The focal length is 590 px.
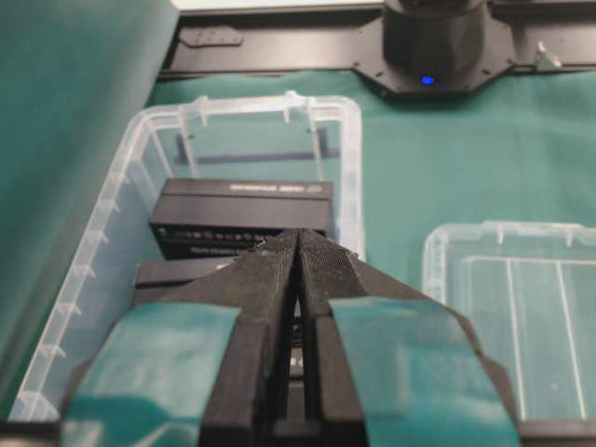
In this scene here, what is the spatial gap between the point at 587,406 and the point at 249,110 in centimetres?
34.5

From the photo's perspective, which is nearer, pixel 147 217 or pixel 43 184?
pixel 147 217

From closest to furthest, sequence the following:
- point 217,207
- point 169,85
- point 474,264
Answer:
point 217,207 < point 474,264 < point 169,85

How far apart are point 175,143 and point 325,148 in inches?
5.01

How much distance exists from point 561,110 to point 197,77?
18.07 inches

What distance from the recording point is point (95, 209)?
0.42 meters

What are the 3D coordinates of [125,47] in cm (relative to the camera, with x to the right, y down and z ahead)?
(-20.1, -21.3, 73.5)

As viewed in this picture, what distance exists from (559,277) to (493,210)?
0.315 ft

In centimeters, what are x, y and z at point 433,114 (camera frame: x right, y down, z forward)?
(17.4, -12.5, 70.4)

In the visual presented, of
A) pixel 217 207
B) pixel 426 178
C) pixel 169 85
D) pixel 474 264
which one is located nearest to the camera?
pixel 217 207

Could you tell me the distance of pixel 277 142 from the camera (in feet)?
1.65

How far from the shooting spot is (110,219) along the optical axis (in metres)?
0.42

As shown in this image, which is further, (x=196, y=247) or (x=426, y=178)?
(x=426, y=178)

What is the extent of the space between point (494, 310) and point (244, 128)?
0.27 metres

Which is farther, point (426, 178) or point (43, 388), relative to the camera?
point (426, 178)

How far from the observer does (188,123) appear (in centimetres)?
49.3

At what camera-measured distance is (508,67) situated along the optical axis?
0.72m

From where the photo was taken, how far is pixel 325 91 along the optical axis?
29.70 inches

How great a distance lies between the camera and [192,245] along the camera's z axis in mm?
478

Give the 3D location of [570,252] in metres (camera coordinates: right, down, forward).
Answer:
(0.259, 0.031, 0.541)

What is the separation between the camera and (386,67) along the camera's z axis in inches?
29.16

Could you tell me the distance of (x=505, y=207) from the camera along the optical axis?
59.3 centimetres

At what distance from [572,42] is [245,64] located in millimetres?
430
